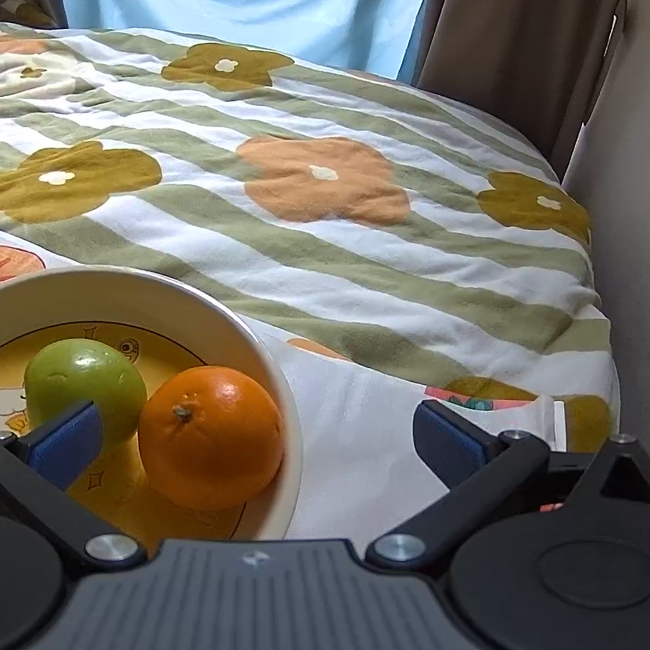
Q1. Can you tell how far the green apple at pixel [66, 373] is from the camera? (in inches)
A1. 7.5 inches

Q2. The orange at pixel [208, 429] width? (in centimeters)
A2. 5.7 centimeters

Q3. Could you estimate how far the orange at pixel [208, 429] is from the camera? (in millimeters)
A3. 177 millimeters

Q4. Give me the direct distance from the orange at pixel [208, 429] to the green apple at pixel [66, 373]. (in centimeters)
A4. 6.5 centimeters

